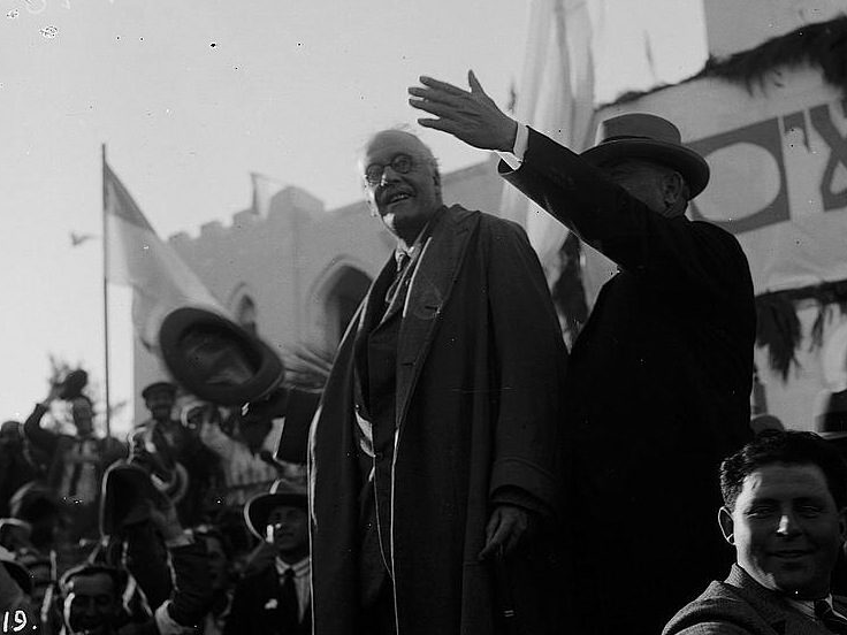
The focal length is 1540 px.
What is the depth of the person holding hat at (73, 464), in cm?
378.7
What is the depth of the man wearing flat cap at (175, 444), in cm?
362.9
